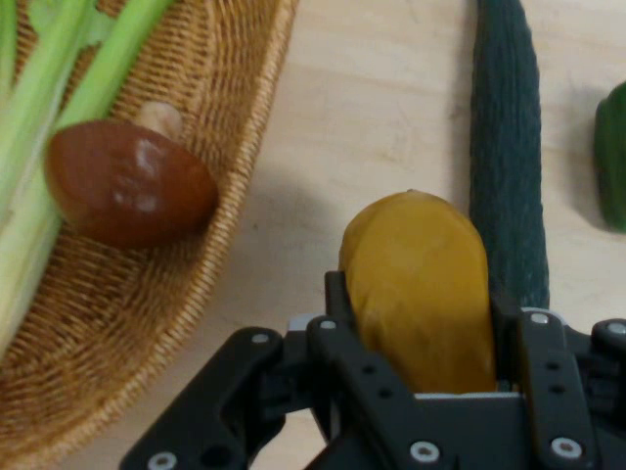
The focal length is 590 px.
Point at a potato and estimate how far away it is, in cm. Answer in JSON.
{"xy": [419, 287], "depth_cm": 16.4}
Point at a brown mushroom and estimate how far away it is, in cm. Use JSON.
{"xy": [126, 180], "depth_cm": 24.6}
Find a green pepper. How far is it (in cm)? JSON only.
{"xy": [610, 157], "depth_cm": 31.2}
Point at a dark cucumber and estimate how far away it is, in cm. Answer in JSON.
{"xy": [507, 136], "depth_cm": 30.9}
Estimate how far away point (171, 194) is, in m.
0.253
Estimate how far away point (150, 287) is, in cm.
29.8
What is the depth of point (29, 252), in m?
0.281
